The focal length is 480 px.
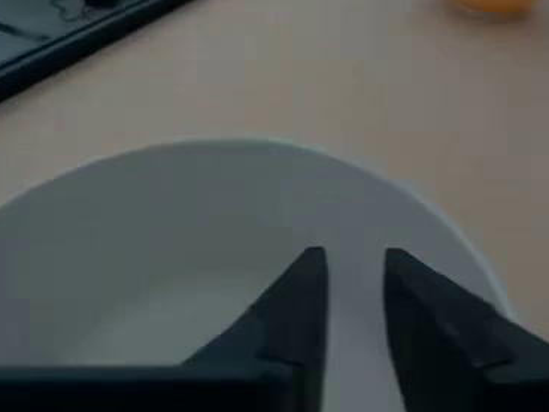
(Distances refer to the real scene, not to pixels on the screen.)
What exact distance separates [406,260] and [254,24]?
1.245ft

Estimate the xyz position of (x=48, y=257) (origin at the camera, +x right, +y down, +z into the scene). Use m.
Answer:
(-0.081, 0.018, 0.182)

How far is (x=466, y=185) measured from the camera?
0.865 ft

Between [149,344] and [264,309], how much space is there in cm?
13.9

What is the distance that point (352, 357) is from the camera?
0.191 m

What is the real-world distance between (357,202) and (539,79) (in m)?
0.258

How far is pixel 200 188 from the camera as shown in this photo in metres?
0.200

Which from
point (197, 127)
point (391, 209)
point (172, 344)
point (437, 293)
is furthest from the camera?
point (197, 127)

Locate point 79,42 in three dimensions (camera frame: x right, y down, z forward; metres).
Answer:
(-0.149, -0.126, 0.383)

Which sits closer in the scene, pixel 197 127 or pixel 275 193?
pixel 275 193

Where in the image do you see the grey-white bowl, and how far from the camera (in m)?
(137, 275), 0.208 m

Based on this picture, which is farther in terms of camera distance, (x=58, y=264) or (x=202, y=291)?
(x=202, y=291)

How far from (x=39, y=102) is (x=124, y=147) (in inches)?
3.40

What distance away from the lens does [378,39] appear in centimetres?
40.6

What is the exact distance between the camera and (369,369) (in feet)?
0.613

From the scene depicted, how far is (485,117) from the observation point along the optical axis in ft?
1.033

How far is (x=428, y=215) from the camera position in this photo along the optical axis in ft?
0.527

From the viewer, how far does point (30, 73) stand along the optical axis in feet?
1.158
